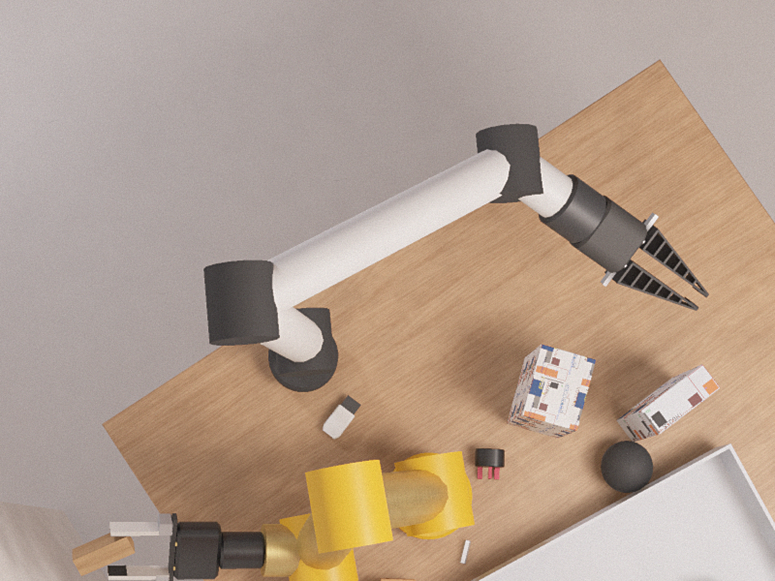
How far from the camera would you say the block at [102, 552] is? Tell me briefly.
Roughly 2.14 m.
Please report the distance between the lens and the plug at [341, 417]. Tell me briefly.
It's 2.29 m away.
distance camera point [470, 507]
Tell me briefly.
Roughly 2.16 m.
Is the ball at [627, 467] at less than 1 m from the camera? True or false?
False.
Estimate, in the real 3D scene, the distance from the block at [102, 552] to point [292, 410]. Tell me briefly.
I get 0.32 m.
Please identify which of point [292, 410] and point [103, 527] is nearest the camera. Tell me briefly.
That's point [292, 410].
Is point [267, 537] set back farther from the camera than point [139, 555]? True or false?
False.
